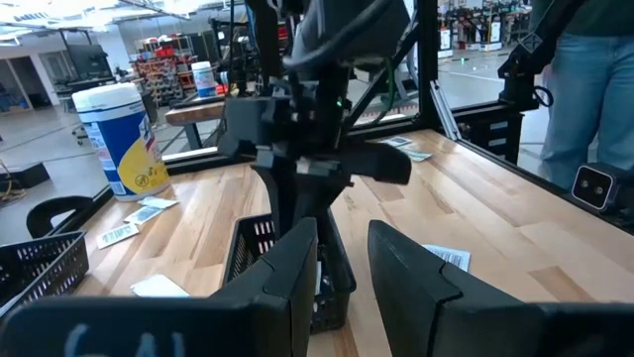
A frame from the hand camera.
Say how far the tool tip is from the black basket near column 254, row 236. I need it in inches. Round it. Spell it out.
eleven inches

